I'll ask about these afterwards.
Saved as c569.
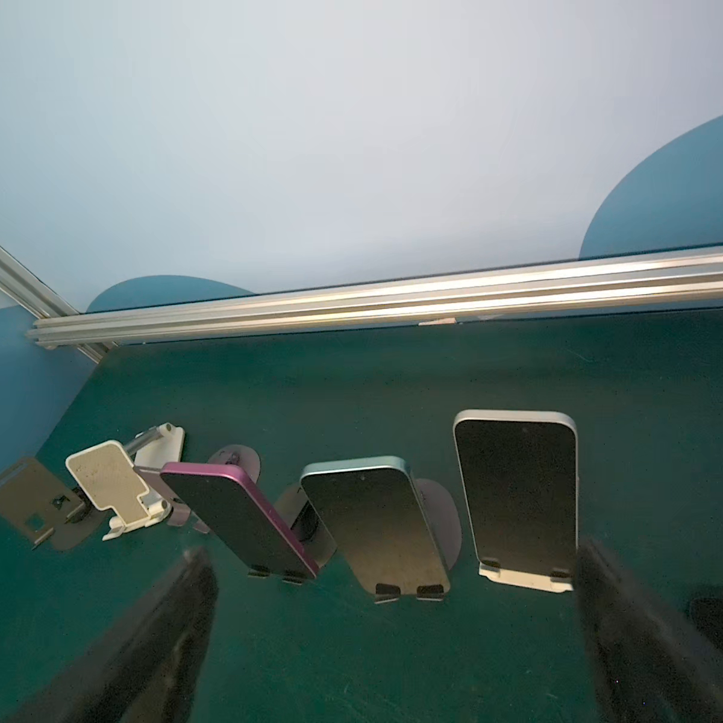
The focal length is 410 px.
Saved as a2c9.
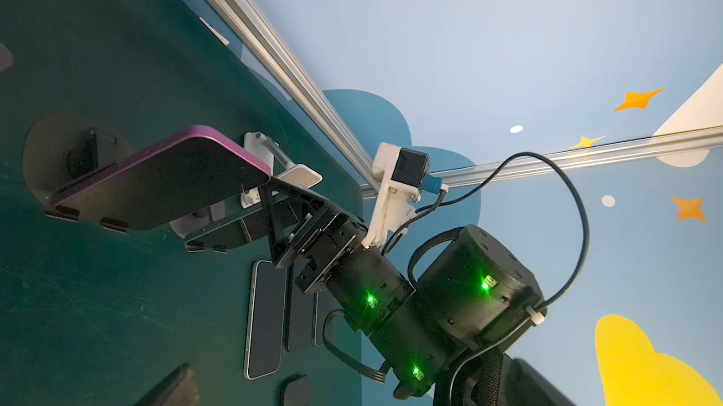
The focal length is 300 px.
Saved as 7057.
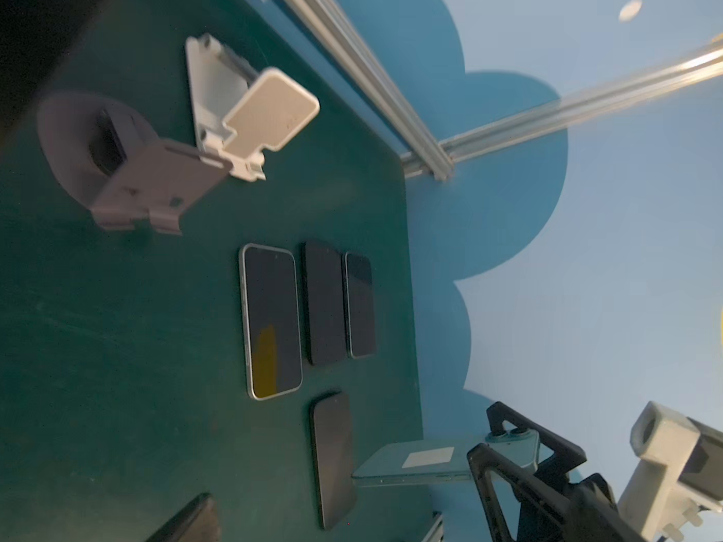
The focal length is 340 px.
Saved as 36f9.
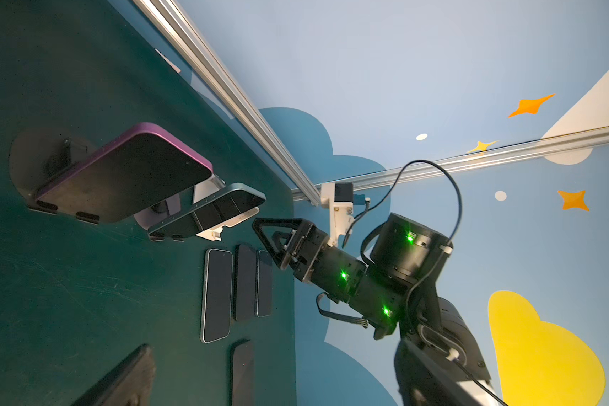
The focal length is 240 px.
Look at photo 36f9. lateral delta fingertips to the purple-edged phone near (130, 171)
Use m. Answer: Left 0.11 m.
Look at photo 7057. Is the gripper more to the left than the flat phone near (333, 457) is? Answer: Nope.
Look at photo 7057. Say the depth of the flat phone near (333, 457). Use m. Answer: Approx. 0.44 m.
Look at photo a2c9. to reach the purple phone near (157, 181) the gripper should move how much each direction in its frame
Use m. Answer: Left 0.13 m, up 0.01 m, forward 0.13 m.
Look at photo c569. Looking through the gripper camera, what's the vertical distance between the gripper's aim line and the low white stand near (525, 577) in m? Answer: Down 0.21 m.
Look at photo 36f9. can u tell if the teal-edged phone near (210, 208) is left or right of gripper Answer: Left.
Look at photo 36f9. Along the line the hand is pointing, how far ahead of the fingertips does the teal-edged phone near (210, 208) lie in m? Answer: Approx. 0.19 m.
